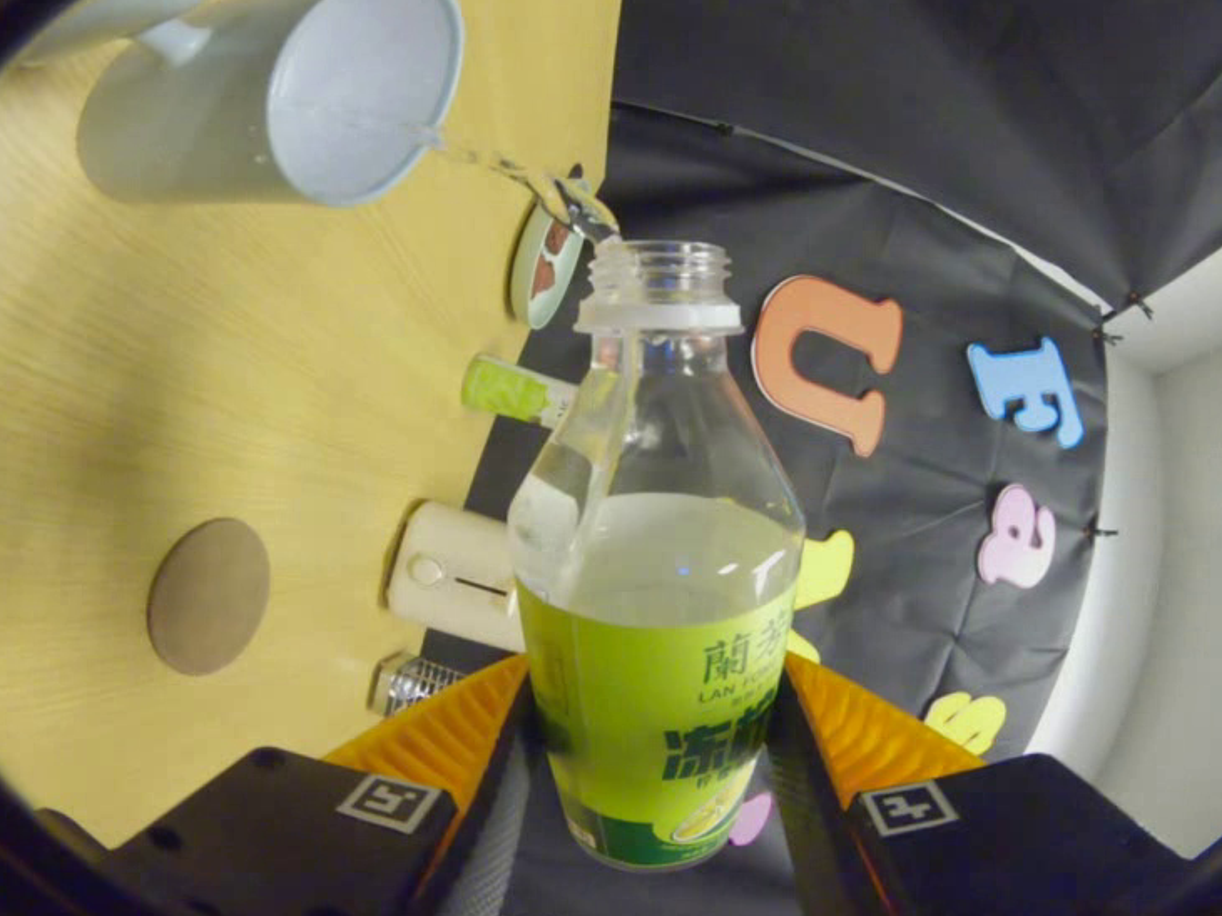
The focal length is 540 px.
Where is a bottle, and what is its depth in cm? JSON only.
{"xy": [657, 565], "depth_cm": 9.2}
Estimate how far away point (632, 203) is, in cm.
84.3
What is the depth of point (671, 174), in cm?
86.5
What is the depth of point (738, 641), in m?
0.10
